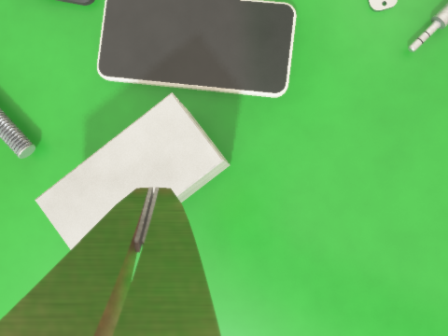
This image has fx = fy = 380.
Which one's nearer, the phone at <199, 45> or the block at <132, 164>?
The block
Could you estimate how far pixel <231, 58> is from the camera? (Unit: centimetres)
Approximately 31 cm
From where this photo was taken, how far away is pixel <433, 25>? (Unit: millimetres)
Approximately 297 mm
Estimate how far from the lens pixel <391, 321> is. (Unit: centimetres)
Approximately 30 cm
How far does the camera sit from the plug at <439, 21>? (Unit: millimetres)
Approximately 297 mm
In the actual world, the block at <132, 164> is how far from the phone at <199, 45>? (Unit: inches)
Approximately 5 in
